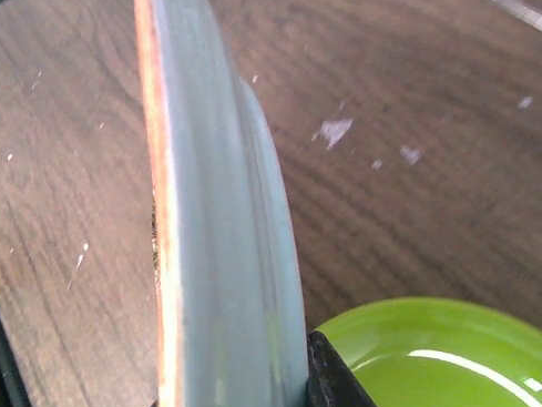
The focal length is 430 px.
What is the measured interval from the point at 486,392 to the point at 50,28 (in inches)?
17.11

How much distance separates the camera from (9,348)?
0.978 ft

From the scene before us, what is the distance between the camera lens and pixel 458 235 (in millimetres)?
193

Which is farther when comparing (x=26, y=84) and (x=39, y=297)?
(x=26, y=84)

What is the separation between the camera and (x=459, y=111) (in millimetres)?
207

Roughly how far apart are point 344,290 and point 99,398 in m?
0.161

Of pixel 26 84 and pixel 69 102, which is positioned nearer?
pixel 69 102

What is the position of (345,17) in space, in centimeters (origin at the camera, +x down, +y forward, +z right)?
(-10.8, 25.1, 4.3)

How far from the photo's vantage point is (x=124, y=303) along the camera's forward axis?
0.263 meters

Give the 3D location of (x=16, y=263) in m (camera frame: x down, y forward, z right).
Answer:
(0.045, 0.319, -0.193)

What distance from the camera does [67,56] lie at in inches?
14.42

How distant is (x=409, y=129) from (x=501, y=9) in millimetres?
73

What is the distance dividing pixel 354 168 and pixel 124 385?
178 mm

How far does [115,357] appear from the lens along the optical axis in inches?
10.01

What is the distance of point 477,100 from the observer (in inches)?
8.07

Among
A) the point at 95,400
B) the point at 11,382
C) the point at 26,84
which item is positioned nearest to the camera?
the point at 95,400

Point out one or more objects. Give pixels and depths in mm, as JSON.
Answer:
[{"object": "lime plate", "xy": [458, 389], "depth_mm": 171}]

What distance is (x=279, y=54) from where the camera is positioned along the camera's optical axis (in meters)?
0.264
